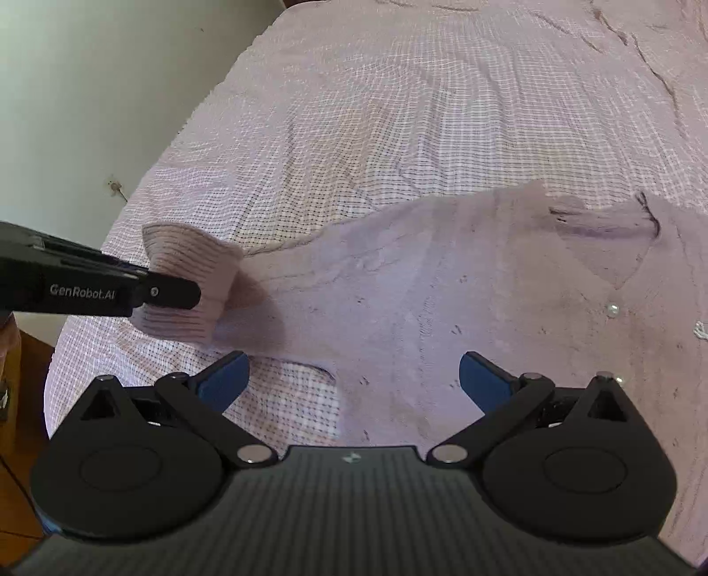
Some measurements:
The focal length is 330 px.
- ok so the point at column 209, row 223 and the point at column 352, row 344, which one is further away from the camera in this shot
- the point at column 209, row 223
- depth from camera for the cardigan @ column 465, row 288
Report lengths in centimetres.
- approximately 29.5 centimetres
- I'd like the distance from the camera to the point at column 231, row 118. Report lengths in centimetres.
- approximately 65.5 centimetres
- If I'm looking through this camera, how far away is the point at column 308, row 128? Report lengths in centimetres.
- approximately 52.3 centimetres
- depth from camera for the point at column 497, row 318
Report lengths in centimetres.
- approximately 27.2 centimetres
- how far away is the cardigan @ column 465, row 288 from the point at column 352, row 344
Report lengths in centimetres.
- approximately 11.8 centimetres
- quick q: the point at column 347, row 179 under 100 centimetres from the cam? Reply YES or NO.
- YES
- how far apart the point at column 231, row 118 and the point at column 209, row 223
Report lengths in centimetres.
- approximately 34.1 centimetres
